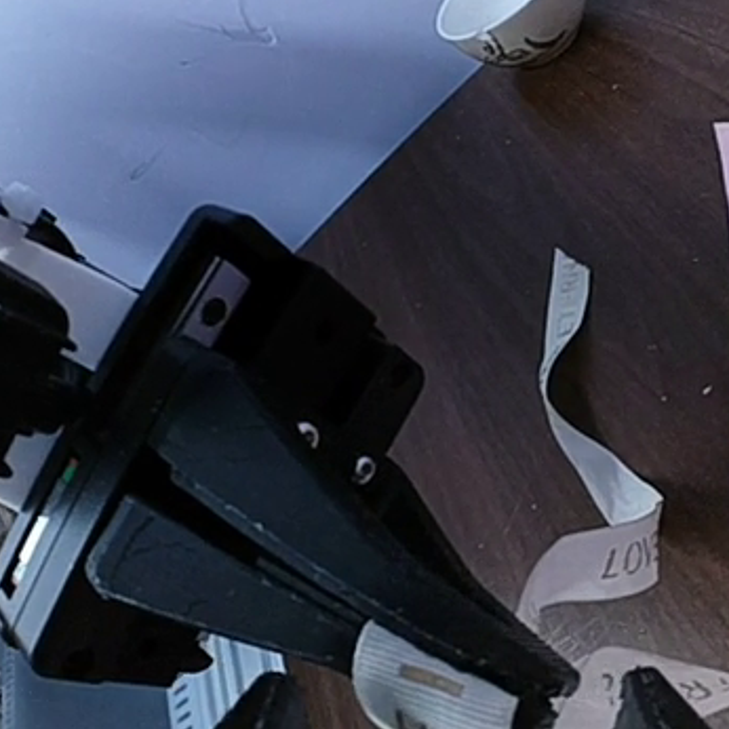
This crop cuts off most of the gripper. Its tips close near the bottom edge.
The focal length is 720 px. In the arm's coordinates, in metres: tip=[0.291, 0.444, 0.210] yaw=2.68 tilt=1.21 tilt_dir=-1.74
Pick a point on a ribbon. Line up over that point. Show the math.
Ribbon: pixel (441, 702)
Spot straight below the gripper: (458, 706)
Error right in the image ≈ -0.003 m
Error up in the image ≈ 0.001 m
Image right, in the arm's axes = (cos(yaw), sin(yaw)) = (cos(2.68), sin(2.68)) = (-0.895, 0.445)
Image up, in the arm's axes = (-sin(yaw), cos(yaw)) = (-0.445, -0.895)
Move = error right × image right + error up × image up = -0.003 × (-0.895, 0.445) + 0.001 × (-0.445, -0.895) = (0.002, -0.002) m
Goal = tip + move = (0.291, 0.444) + (0.002, -0.002) = (0.293, 0.442) m
Distance to move = √(0.002² + (-0.002)²) = 0.003 m
Lined up before moving (within 0.02 m)? 0.003 < 0.02, so yes
